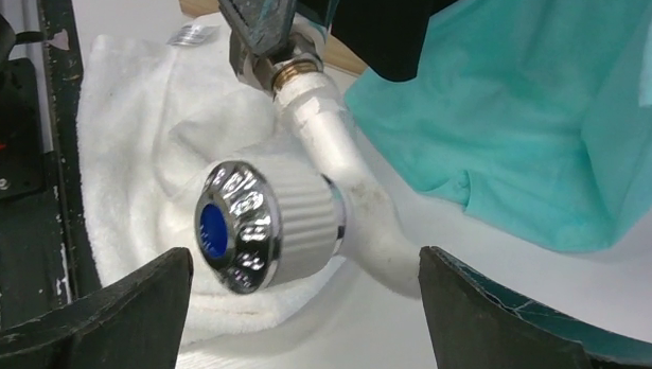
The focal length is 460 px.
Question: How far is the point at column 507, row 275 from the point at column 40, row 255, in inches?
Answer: 18 inches.

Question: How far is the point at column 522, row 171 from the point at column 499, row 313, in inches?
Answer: 18 inches.

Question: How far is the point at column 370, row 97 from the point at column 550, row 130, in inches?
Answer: 8 inches.

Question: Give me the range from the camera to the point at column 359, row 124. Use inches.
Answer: 21 inches.

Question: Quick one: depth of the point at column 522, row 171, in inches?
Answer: 20 inches.

